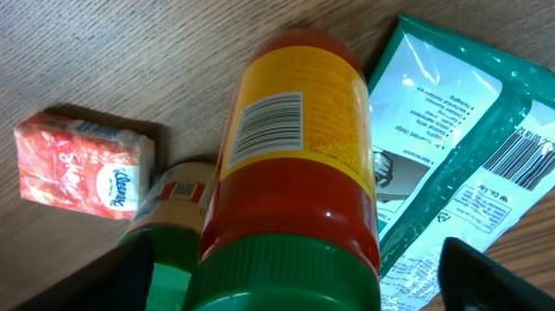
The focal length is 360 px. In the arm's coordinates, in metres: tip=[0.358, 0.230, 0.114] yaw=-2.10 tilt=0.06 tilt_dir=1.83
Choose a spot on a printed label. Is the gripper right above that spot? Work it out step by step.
Printed label: at (300, 116)
Spot straight below the gripper: (306, 83)
Gap right in the picture ~ 0.000 m
Gap up in the picture ~ 0.029 m (as if seen from straight overhead; perspective puts the point's pixel below the landing spot)
Picture right, in the arm's axes = (cos(yaw), sin(yaw)) = (cos(-2.10), sin(-2.10)) = (-0.505, -0.863)
Picture up, in the arm's axes = (-sin(yaw), cos(yaw)) = (0.863, -0.505)
Move = gap right * picture right + gap up * picture up = 0.000 * (-0.505, -0.863) + 0.029 * (0.863, -0.505) = (0.025, -0.015) m
Target = tip + move = (0.358, 0.230) + (0.025, -0.015) = (0.383, 0.215) m
Distance to move = sqrt(0.025**2 + (-0.015)**2) = 0.029 m
Lined up (within 0.02 m)? 0.029 >= 0.02, so no
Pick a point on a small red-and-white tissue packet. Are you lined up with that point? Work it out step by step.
Small red-and-white tissue packet: at (85, 161)
Spot straight below the gripper: (306, 83)
Gap right in the picture ~ -0.128 m
Gap up in the picture ~ -0.041 m
Picture right, in the arm's axes = (cos(yaw), sin(yaw)) = (cos(-2.10), sin(-2.10)) = (-0.505, -0.863)
Picture up, in the arm's axes = (-sin(yaw), cos(yaw)) = (0.863, -0.505)
Move = gap right * picture right + gap up * picture up = -0.128 * (-0.505, -0.863) + (-0.041) * (0.863, -0.505) = (0.029, 0.131) m
Target = tip + move = (0.358, 0.230) + (0.029, 0.131) = (0.387, 0.361) m
Distance to move = sqrt(0.029**2 + 0.131**2) = 0.134 m
Lined up (within 0.02 m)? 0.134 >= 0.02, so no
